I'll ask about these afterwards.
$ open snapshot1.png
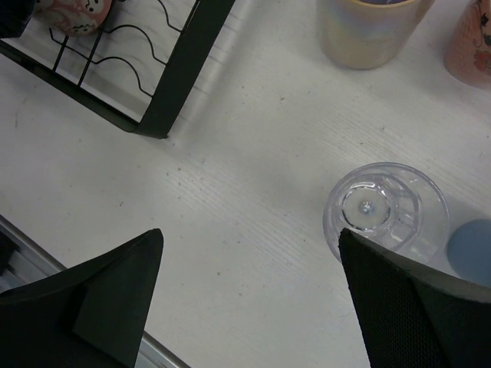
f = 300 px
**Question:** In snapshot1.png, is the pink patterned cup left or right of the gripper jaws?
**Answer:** Left.

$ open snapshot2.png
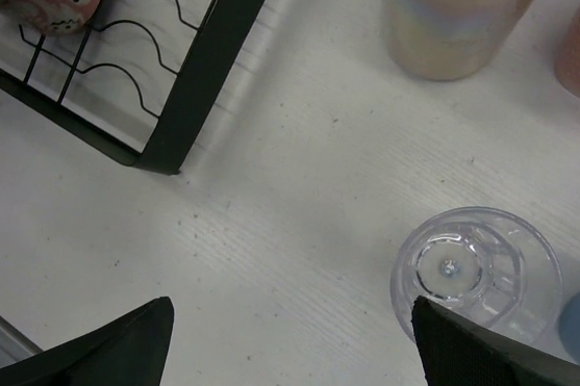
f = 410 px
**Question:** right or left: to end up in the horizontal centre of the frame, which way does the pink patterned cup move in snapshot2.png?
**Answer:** Right.

